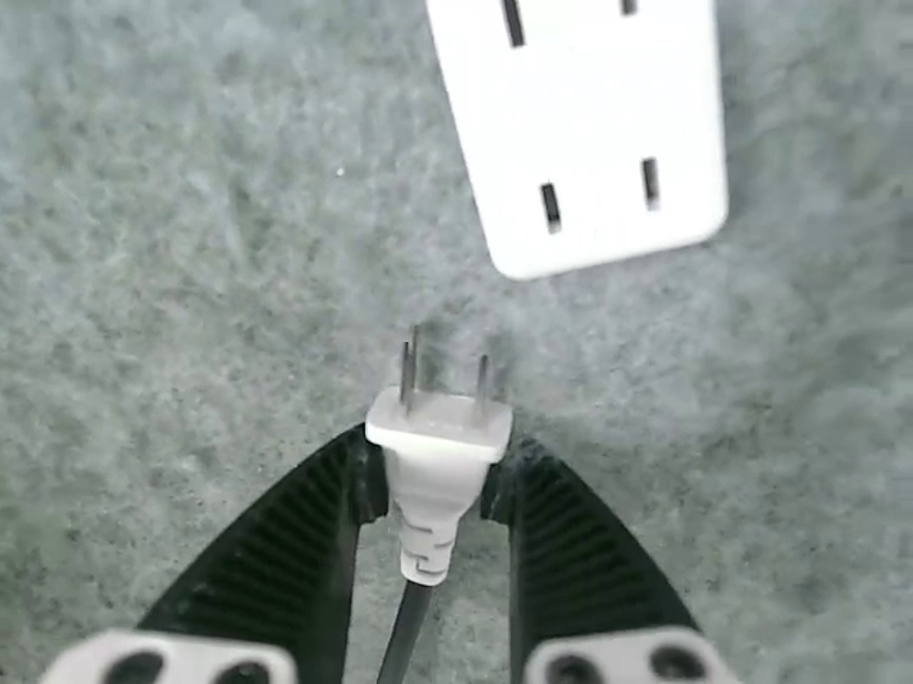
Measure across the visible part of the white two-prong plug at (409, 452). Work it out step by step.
Physical span ≈ 2.3 cm
Edges: (365, 431), (482, 487)
Apparent span = sqrt((482 - 365)^2 + (487 - 431)^2) = 130 px
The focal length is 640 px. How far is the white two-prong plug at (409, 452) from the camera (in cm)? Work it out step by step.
Distance from the camera = focal length * physical span / apparent span = 640 * 2.3 / 130 = 11.3 cm
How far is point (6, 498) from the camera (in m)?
0.137
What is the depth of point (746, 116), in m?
0.090
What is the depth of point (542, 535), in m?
0.097
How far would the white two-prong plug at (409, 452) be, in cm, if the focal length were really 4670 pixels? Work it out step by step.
Distance from the camera = focal length * physical span / apparent span = 4670 * 2.3 / 130 = 82.6 cm
